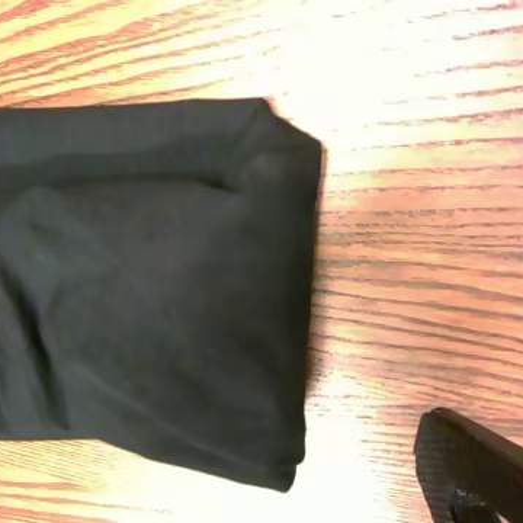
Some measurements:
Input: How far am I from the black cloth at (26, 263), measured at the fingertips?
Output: Estimated at 18.6 centimeters.
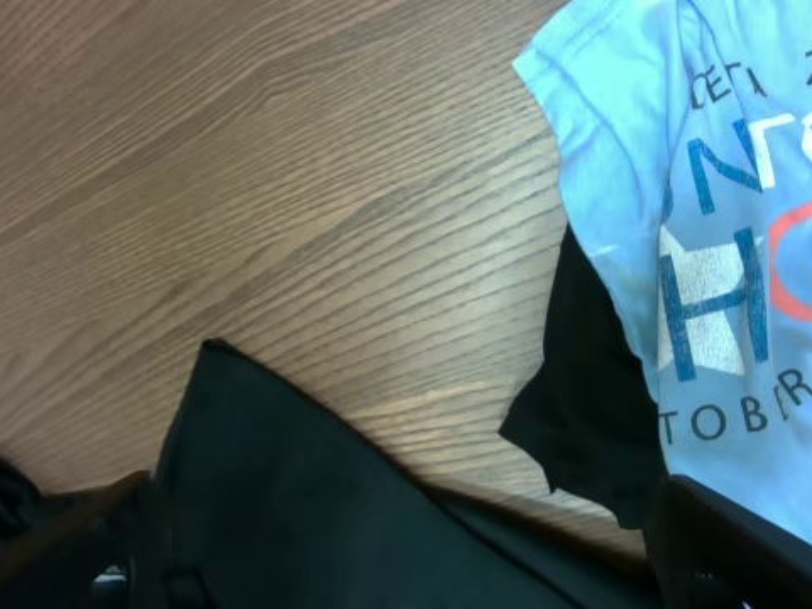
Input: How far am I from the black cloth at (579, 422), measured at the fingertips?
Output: Estimated at 21.2 centimeters.
